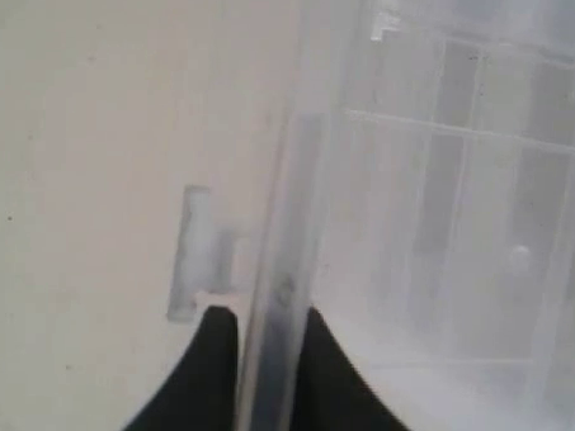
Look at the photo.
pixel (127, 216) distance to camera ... 28.0 centimetres
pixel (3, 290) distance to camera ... 26.2 centimetres
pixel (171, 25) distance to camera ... 26.9 centimetres
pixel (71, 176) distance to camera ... 26.4 centimetres
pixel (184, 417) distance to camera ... 8.0 centimetres
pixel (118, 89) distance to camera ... 26.5 centimetres
